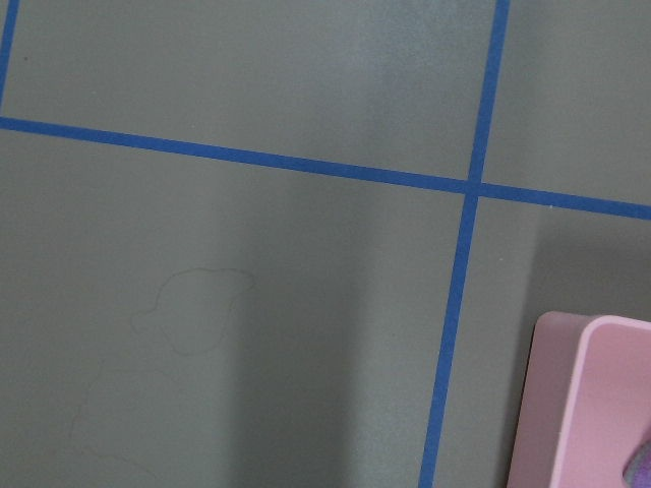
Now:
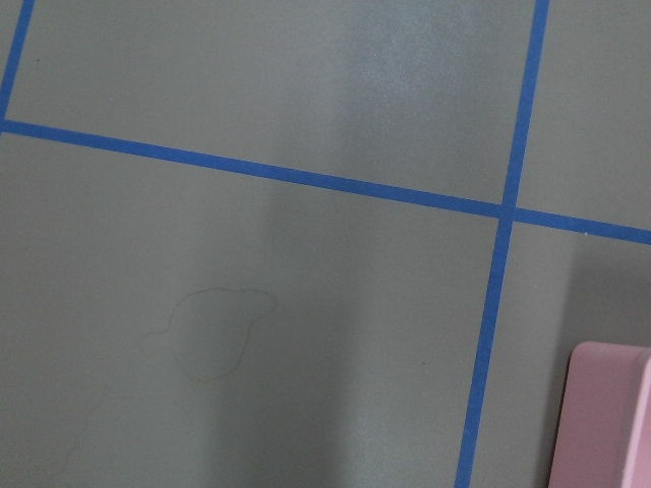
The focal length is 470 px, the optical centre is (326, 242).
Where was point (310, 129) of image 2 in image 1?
[281, 113]
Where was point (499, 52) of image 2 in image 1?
[465, 27]
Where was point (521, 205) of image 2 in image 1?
[486, 181]
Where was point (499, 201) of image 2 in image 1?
[465, 177]
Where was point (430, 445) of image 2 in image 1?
[401, 411]
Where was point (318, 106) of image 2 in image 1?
[288, 90]
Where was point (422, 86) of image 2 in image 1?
[388, 66]
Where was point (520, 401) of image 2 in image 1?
[486, 369]
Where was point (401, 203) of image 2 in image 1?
[369, 183]
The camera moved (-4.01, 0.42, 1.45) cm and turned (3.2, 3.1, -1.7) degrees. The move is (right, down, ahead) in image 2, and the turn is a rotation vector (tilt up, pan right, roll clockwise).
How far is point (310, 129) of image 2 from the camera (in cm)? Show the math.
Match in image 1: (281, 113)
Lens distortion: small
Without the rotation = (281, 113) rotated by (-3.2, -3.1, 1.7) degrees = (259, 138)
Parallax in x = 259 − 310 = -51 px
Pixels from centre = 259 − 326 = -67 px
Depth = (focal length × move right − pixels from centre × move ahead) ÷ parallax = (470 × (-4.01) − (-67) × 1.45) ÷ (-51) = (-1884.7 − (-97.15)) ÷ (-51) = -1787.55 ÷ (-51) = 35.0 cm
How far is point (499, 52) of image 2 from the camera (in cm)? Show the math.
Match in image 1: (465, 27)
Lens distortion: small
Without the rotation = (465, 27) rotated by (-3.2, -3.1, 1.7) degrees = (441, 64)
Parallax in x = 441 − 499 = -58 px
Pixels from centre = 441 − 326 = 115 px
Depth = (focal length × move right − pixels from centre × move ahead) ÷ parallax = (470 × (-4.01) − 115 × 1.45) ÷ (-58) = (-1884.7 − 166.75) ÷ (-58) = -2051.45 ÷ (-58) = 35.4 cm
